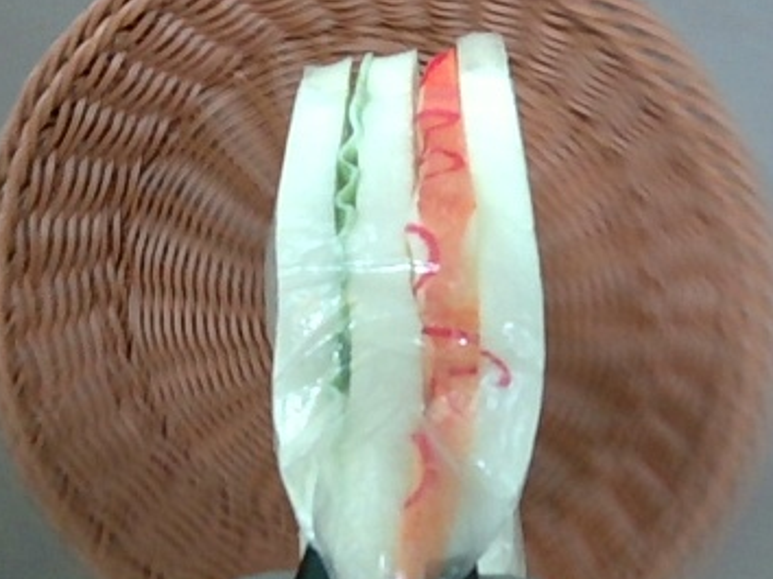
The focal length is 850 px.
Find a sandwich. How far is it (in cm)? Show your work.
Pixel: (398, 341)
Edge pixels: (273, 411), (541, 401)
Span in pixels = √((541 − 273)² + (411 − 401)²) = 268 px
Real span ≈ 4.4 cm
Depth = focal length × real span / span in pixels = 850 × 4.4 / 268 = 14.0 cm
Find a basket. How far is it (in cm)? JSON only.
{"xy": [136, 254], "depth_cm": 34.9}
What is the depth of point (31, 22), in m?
0.351
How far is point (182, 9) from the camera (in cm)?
30.0
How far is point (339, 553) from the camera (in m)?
0.129
